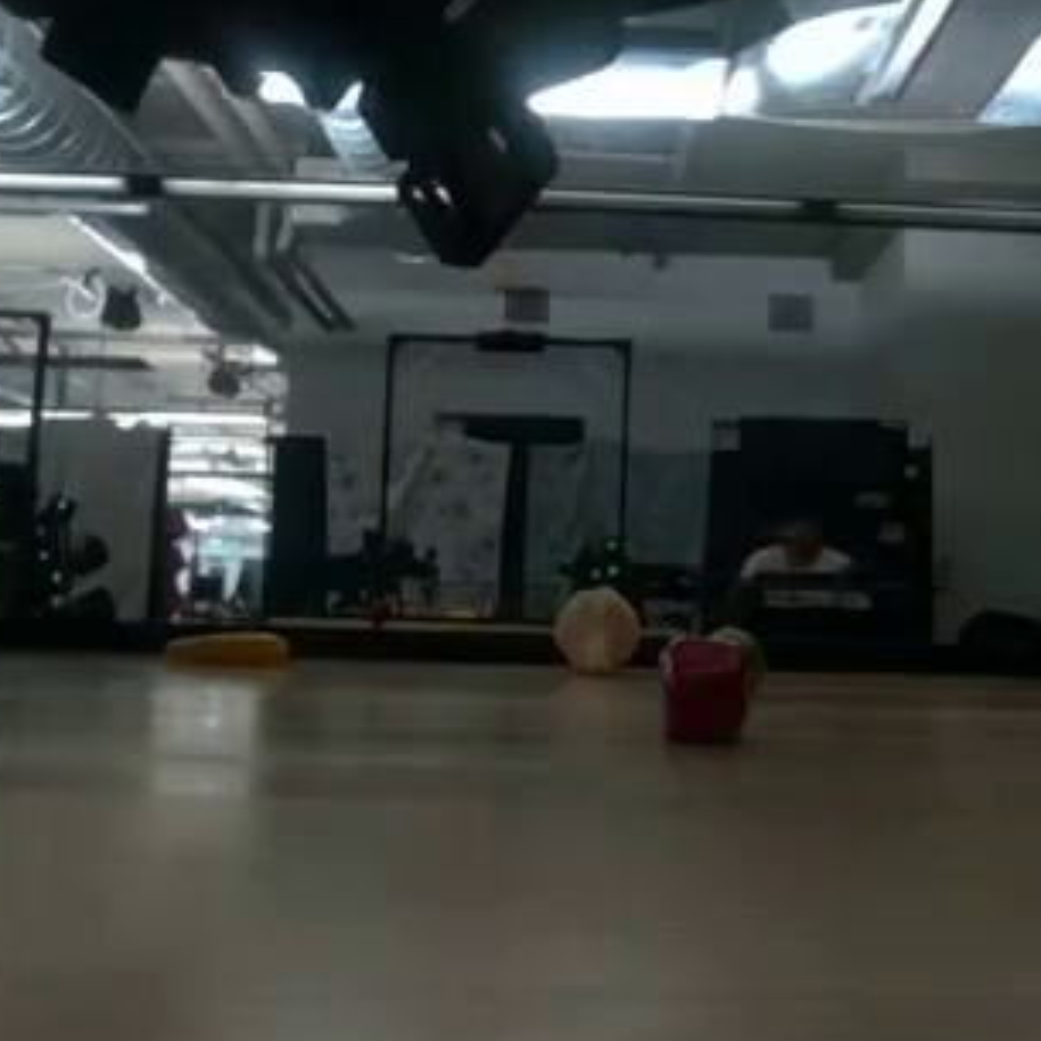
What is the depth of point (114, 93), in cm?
38.9
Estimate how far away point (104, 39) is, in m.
0.381
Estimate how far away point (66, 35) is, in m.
0.371
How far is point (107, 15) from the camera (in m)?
0.369
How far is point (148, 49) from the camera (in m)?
0.379
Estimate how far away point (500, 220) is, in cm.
37.9
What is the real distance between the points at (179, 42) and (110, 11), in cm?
3.1
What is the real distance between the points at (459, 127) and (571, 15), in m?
0.045
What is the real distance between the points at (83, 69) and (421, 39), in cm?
13.1
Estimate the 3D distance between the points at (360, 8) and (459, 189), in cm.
6.4
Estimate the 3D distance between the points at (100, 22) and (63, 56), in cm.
1.7
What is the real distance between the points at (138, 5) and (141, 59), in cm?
4.4
